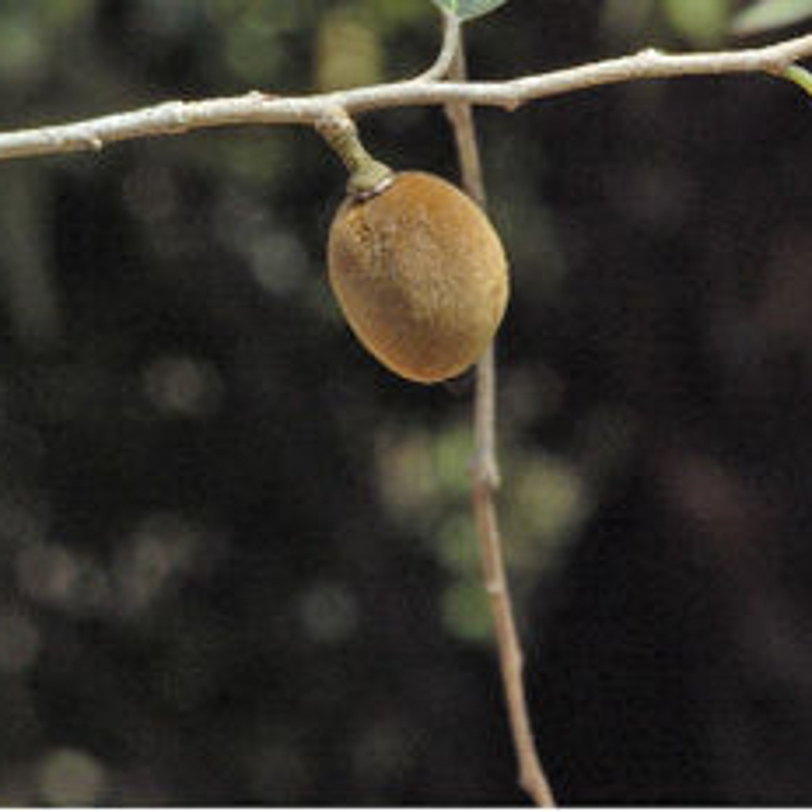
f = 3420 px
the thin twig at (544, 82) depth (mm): 390
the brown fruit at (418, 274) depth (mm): 419
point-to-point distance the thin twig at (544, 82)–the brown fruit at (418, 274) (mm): 40
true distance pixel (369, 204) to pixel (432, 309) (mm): 18
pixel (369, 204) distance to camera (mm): 429
